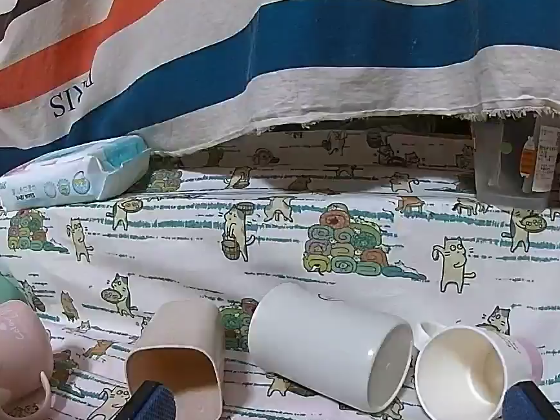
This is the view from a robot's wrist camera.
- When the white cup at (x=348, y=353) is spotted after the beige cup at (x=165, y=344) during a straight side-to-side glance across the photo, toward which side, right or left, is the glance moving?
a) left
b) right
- b
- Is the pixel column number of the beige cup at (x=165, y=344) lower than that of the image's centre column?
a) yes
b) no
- a
